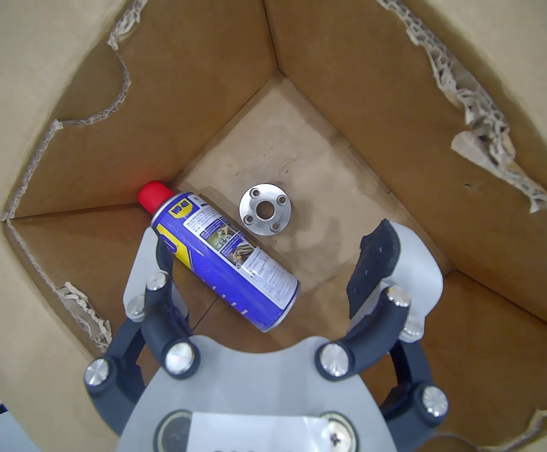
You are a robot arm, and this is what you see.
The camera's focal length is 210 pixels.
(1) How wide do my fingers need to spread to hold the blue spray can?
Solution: Approximately 61 mm.
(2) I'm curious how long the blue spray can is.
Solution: Approximately 157 mm.
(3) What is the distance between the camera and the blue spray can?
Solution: Approximately 192 mm.
